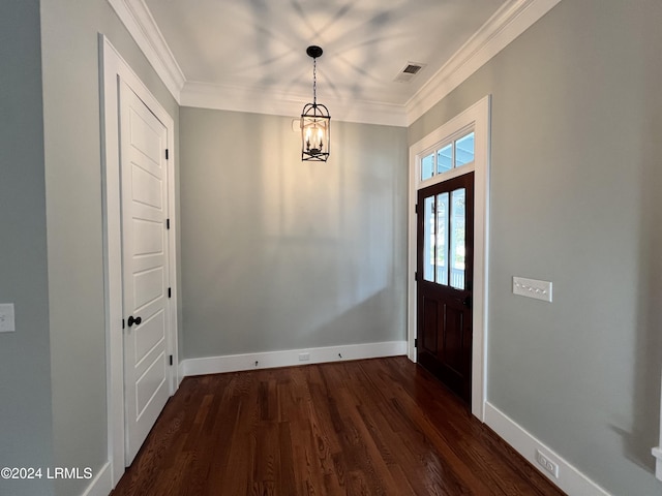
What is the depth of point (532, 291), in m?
1.766
